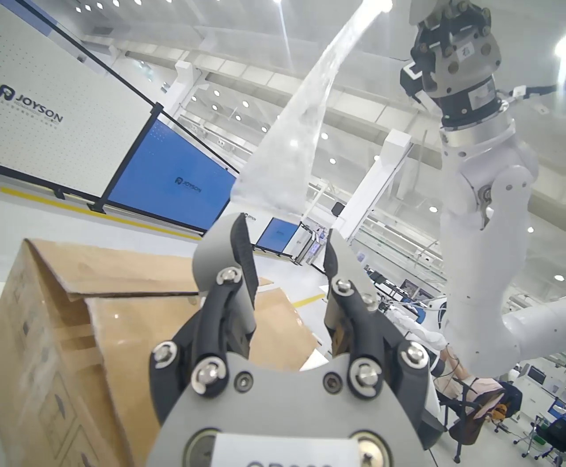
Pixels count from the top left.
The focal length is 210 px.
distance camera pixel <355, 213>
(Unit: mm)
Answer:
approx. 5181 millimetres
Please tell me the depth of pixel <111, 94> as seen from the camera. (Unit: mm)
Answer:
approx. 1569 millimetres
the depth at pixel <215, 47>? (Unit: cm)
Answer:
approx. 501.9 centimetres
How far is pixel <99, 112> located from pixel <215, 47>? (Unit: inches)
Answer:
approx. 199.2 inches
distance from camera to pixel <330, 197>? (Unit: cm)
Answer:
approx. 630.0 centimetres
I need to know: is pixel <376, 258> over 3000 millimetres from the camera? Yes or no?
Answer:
yes
